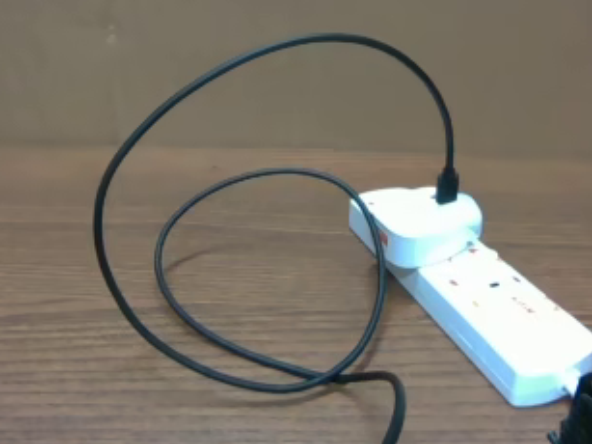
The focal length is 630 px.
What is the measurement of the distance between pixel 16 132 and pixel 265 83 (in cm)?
26.6

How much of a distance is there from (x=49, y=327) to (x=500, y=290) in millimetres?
277

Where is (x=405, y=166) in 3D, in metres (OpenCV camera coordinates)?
(0.104, -0.053, 0.602)

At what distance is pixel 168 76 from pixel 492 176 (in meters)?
0.32

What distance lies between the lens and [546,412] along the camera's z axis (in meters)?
0.34

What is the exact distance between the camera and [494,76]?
59.5cm

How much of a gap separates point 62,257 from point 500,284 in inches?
11.88

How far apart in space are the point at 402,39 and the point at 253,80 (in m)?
0.15

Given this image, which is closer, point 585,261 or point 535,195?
point 585,261

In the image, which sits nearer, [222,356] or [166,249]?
[222,356]

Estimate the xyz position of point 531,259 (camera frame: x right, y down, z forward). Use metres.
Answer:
(0.171, 0.027, 0.467)

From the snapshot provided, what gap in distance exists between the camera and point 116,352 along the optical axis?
14.50 inches

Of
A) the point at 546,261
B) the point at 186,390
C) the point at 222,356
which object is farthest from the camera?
the point at 546,261

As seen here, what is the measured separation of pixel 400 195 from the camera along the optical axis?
0.44 m

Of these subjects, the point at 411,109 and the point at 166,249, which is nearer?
the point at 166,249

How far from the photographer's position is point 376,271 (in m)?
0.45

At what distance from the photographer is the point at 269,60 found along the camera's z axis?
591 millimetres

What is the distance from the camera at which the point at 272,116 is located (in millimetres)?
620

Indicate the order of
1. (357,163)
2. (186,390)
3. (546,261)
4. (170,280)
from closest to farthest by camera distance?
(186,390) → (170,280) → (546,261) → (357,163)

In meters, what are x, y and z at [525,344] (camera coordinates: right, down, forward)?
(0.123, 0.065, 0.349)

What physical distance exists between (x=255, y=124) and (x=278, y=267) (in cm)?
22.0

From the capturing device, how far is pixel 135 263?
0.45m

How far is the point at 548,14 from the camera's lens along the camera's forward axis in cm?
56.5
